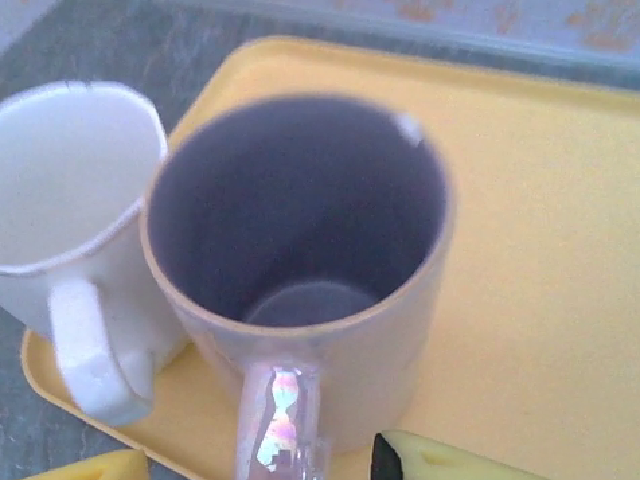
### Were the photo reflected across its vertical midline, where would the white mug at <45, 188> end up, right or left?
Right.

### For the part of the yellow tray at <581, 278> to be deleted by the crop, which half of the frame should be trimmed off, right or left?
Right.

